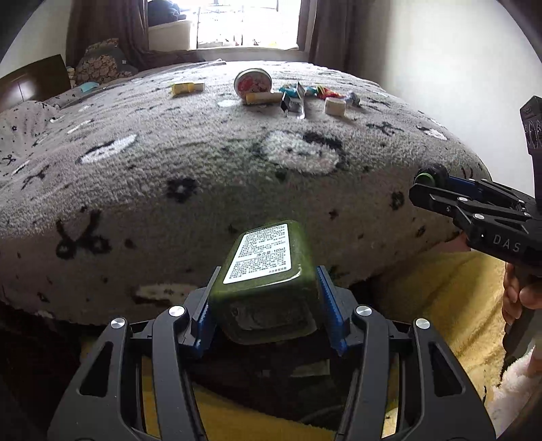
Please tell me the depth of the spot at pixel column 383, row 93 as seen from the camera. About 625 millimetres.
Checking: how far is the spot at pixel column 137, row 155 from my camera right now? About 187 millimetres.
How much farther from the camera is the spot at pixel column 371, row 199 than the spot at pixel column 194, row 223? About 42 millimetres.
Give me the depth of the spot at pixel column 305, row 178. About 194 millimetres.
How far back from the lens is the spot at pixel column 169, row 115? About 273 millimetres.
Measure how far the spot at pixel column 371, row 199 and the spot at pixel column 194, row 223 are from each other. About 184 millimetres.
What's the 3D distance the spot at pixel column 305, row 178 to the spot at pixel column 137, row 155? About 183 millimetres.
